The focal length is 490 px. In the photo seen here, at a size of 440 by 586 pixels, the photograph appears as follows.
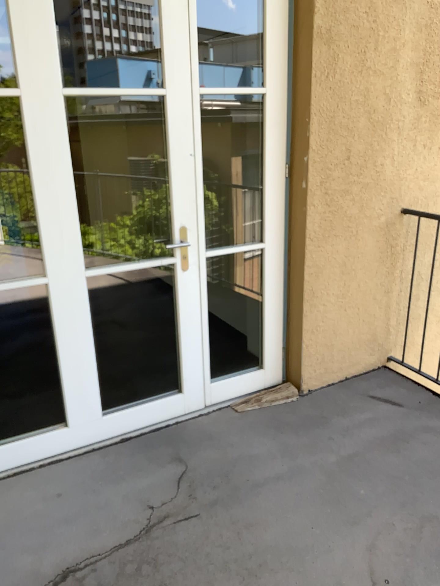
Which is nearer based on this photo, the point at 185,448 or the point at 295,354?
the point at 185,448

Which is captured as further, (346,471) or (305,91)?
(305,91)

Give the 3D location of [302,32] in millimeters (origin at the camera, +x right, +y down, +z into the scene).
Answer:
(398, -1216, 2342)

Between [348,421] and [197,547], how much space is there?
1109mm

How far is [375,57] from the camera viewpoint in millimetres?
2531

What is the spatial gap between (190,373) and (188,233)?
2.57ft

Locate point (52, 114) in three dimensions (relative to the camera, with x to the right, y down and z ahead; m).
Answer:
(-0.69, -0.71, 2.03)

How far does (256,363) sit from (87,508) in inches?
50.4

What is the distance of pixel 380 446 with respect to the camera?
242 centimetres

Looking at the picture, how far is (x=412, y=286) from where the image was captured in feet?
10.2

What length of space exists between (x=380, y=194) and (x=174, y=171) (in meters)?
1.23

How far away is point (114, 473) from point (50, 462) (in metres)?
0.35

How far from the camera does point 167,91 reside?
7.41ft

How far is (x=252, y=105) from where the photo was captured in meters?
2.46

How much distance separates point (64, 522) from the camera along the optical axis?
204cm

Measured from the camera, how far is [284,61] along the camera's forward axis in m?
2.39

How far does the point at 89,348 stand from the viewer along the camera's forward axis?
2.38m

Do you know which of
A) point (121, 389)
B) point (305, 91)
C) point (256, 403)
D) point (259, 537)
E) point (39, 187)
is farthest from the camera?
point (256, 403)

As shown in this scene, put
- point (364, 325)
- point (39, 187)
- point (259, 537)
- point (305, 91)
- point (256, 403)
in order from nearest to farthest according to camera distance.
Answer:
point (259, 537) → point (39, 187) → point (305, 91) → point (256, 403) → point (364, 325)

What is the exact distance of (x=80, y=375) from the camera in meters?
2.39

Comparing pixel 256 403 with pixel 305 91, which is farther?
pixel 256 403

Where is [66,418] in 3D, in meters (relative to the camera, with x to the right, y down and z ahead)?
(-0.77, 0.67, 2.47)

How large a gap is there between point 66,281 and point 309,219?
1289mm
